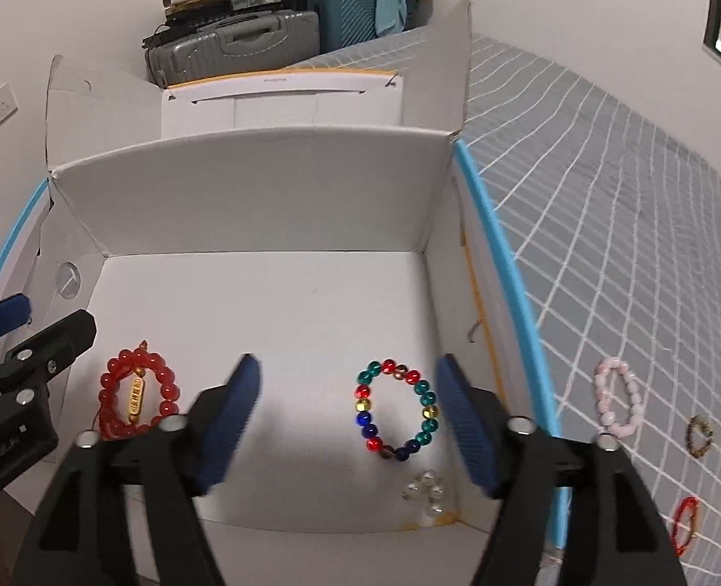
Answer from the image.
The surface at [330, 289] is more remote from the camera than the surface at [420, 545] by 12.1 cm.
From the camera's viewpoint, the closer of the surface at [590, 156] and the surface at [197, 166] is the surface at [197, 166].
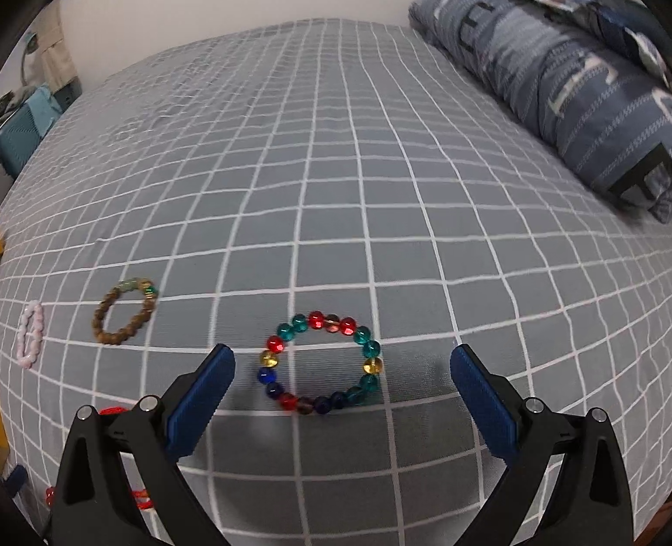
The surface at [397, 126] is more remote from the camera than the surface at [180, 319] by 14.7 cm.
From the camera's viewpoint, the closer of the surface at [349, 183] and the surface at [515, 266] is the surface at [515, 266].
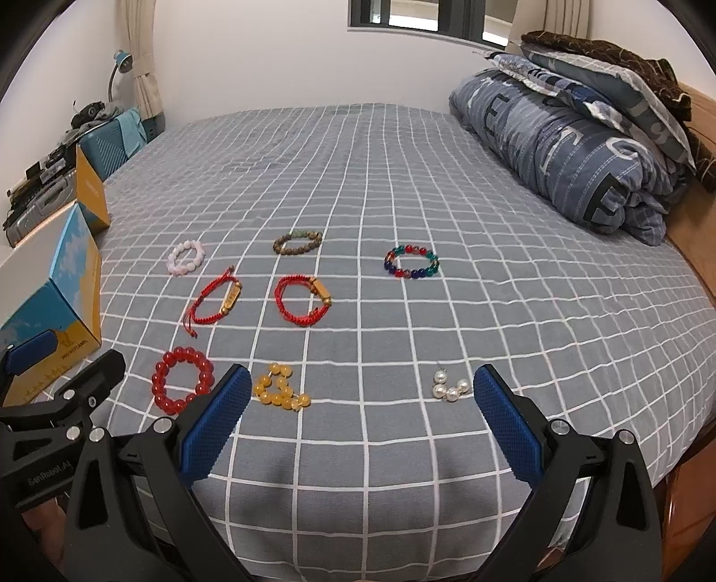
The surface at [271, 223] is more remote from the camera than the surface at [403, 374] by 16.9 cm.
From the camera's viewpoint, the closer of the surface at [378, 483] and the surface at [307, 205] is the surface at [378, 483].
